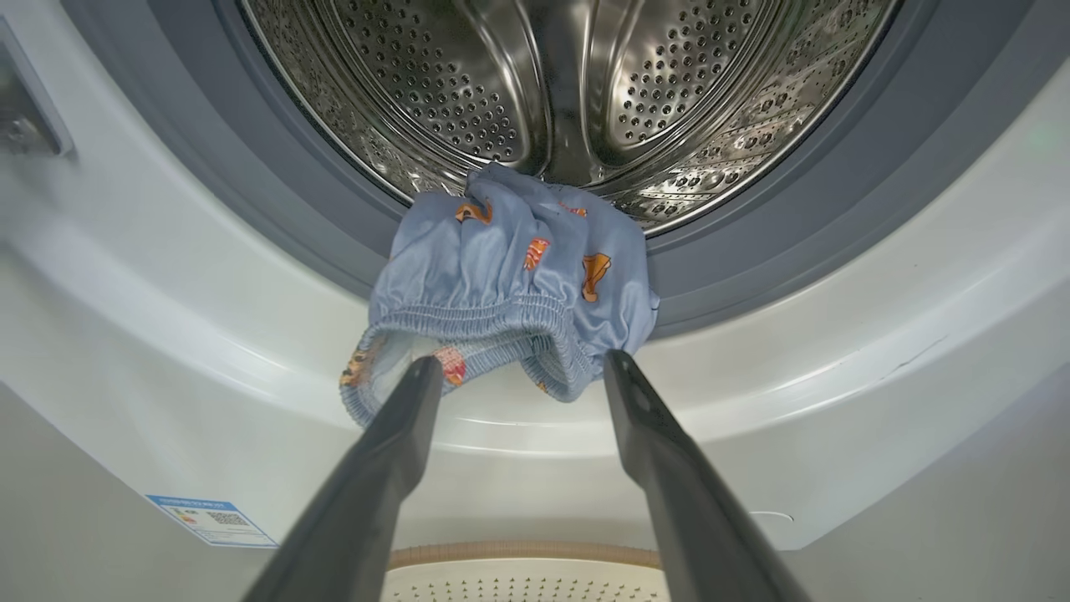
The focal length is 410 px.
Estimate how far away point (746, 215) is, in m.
0.22
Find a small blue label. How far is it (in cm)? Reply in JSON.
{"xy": [209, 521], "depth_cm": 31.4}
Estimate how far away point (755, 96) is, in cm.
43.2
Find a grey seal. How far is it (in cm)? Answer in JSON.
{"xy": [735, 242], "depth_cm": 21.1}
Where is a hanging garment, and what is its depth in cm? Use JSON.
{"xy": [510, 285], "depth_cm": 15.8}
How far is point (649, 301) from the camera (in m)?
0.19
